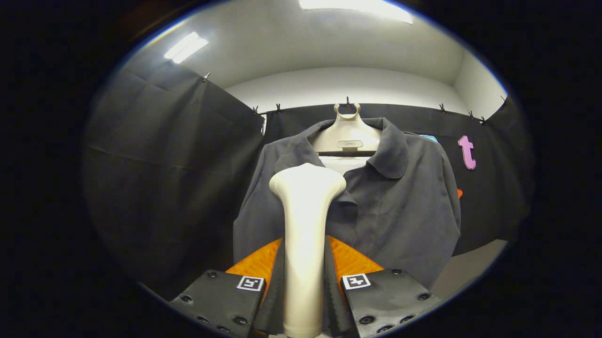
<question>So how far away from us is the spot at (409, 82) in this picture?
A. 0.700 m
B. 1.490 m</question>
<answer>B.</answer>
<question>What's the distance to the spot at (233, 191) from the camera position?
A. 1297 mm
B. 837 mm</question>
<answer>B.</answer>
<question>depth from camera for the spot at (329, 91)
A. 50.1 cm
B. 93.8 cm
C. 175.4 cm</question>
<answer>C.</answer>
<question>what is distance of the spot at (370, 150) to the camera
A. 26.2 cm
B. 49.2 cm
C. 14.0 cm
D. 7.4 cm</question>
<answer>A.</answer>
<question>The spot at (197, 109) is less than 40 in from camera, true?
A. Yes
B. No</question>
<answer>A.</answer>
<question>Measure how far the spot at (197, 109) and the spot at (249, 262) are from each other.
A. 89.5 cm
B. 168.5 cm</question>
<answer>A.</answer>
